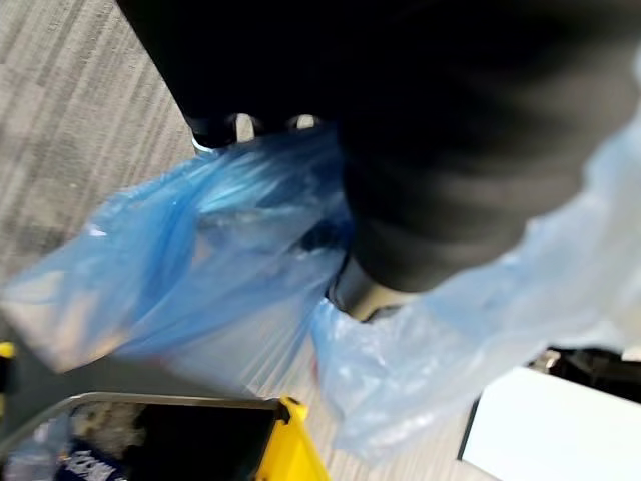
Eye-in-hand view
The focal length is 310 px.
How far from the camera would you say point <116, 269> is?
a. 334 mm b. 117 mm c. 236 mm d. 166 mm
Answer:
b. 117 mm
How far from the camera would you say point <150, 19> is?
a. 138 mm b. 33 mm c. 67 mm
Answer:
c. 67 mm
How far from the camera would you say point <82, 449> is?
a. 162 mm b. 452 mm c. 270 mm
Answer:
b. 452 mm
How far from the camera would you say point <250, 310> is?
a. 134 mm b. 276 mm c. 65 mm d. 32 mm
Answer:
a. 134 mm
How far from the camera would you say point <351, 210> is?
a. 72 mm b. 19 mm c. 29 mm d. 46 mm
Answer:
a. 72 mm
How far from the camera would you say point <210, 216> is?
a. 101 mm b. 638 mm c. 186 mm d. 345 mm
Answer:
a. 101 mm
